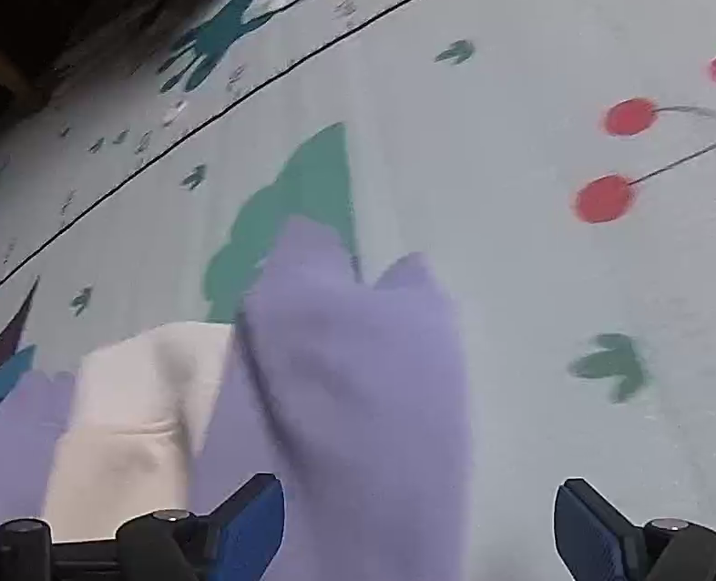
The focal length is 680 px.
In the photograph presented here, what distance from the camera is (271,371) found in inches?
10.66

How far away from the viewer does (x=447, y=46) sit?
364 mm

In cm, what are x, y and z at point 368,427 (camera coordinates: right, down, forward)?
(0.3, 4.8, 23.7)

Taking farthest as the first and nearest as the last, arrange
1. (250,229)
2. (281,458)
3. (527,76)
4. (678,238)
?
(250,229), (527,76), (281,458), (678,238)

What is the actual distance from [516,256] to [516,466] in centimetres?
8.3

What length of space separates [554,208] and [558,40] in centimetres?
11.6

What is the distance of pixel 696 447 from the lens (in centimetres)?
16.9

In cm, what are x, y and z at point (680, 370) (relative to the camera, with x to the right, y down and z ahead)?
(9.6, 2.3, 18.5)

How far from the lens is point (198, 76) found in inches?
22.52

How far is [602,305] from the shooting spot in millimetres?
214

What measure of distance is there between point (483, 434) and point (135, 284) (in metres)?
0.267

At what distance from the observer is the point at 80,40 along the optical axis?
93.3 centimetres

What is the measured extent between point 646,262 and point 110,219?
40.3 cm

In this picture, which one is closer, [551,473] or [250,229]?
[551,473]

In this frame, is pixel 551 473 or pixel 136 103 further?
pixel 136 103

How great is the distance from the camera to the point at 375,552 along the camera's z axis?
206 millimetres

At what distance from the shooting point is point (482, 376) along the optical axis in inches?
8.86

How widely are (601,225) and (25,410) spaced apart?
1.200ft

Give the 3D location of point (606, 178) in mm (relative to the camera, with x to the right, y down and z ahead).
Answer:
(94, -44, 244)

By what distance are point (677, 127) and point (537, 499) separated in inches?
6.06

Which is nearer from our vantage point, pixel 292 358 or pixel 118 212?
pixel 292 358

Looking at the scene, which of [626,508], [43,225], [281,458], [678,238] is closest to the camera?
[626,508]

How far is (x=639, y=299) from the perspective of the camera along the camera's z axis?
20.8 cm
